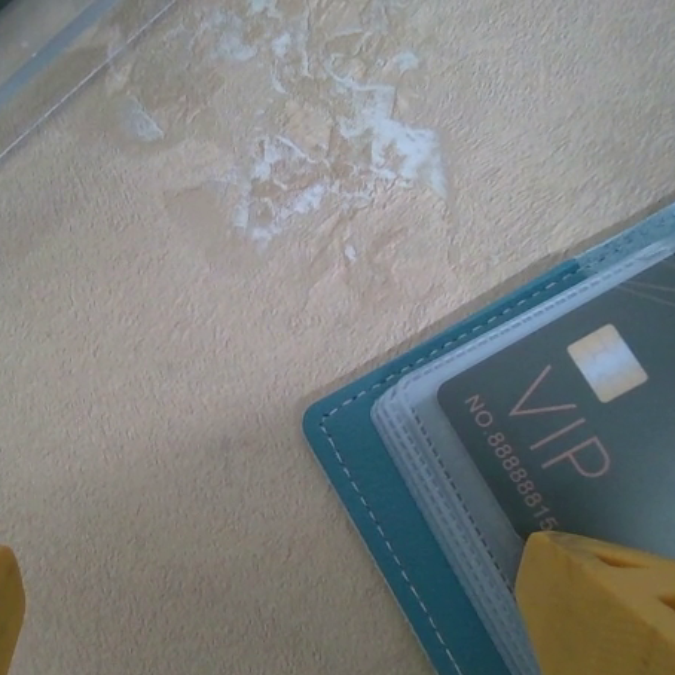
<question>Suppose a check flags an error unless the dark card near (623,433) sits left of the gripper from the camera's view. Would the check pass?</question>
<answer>no</answer>
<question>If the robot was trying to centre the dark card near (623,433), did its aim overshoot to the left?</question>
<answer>yes</answer>
